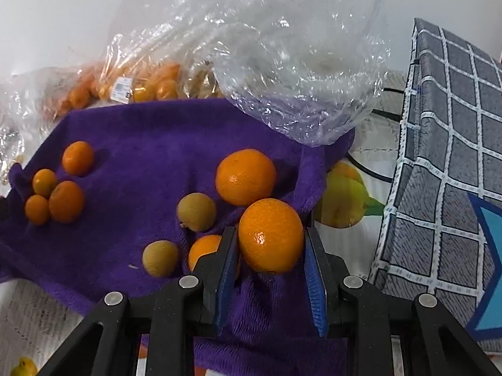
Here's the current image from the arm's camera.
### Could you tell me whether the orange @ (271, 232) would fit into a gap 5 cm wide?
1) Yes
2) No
1) Yes

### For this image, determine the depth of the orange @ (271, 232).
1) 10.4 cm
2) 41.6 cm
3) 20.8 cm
1) 10.4 cm

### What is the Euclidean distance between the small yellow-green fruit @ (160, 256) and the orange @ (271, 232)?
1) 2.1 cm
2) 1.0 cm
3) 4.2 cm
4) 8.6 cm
4) 8.6 cm

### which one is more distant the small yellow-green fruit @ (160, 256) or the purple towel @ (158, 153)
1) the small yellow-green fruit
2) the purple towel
2) the purple towel

